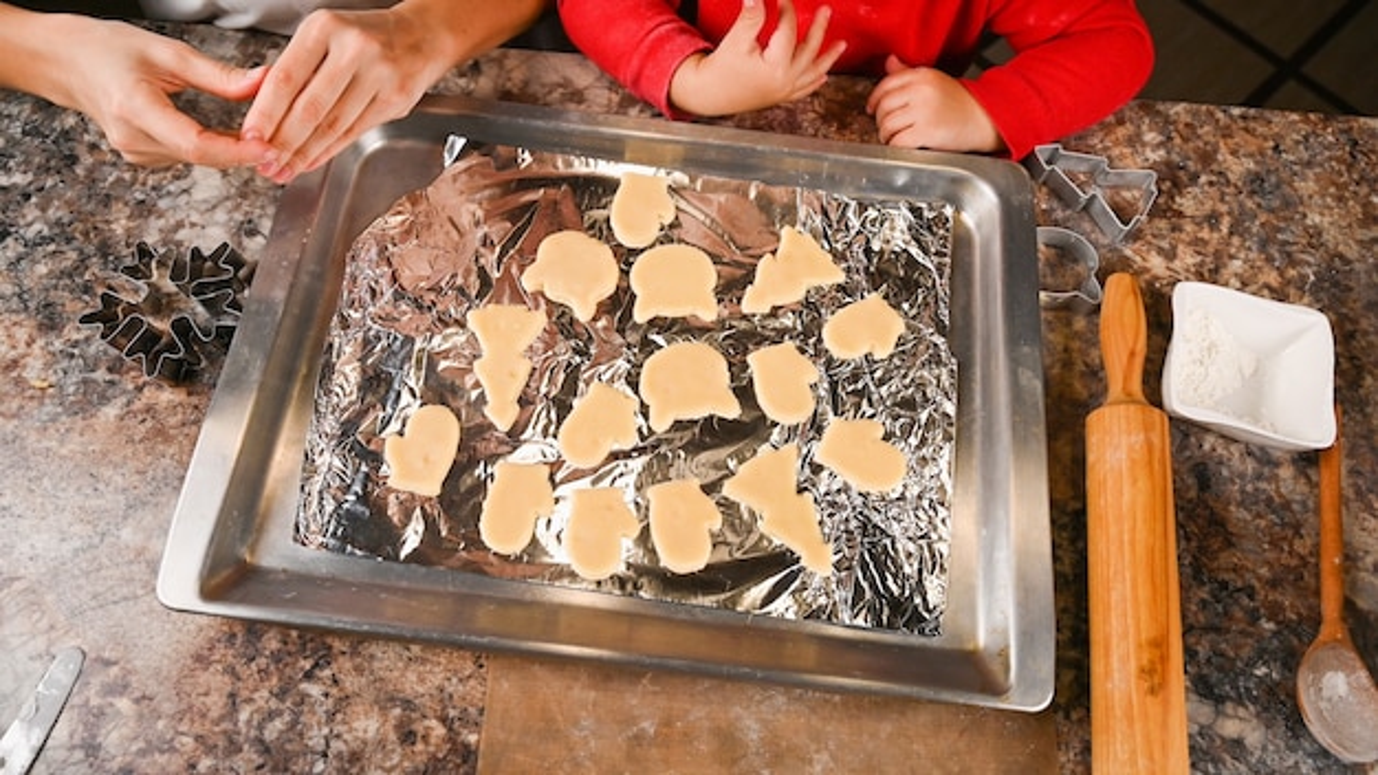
Checking: how far is the metal baking sheet from my camera right now?
26.2 in.
Looking at this photo, what's the depth of the small white bowl?
29.1 in.
What's the depth of the metal cookie cutter near (175, 309) in this frame?
27.9 in.
Would you say the spot at pixel (489, 406) sits under 68 in away from the camera? True or false?
True.
How much distance separates the camera from the raw cookie dough shape near (782, 505)?
27.4 in.
How far is the small white bowl near (1251, 368) from the metal cookie cutter near (175, 309)?
22.3 in.
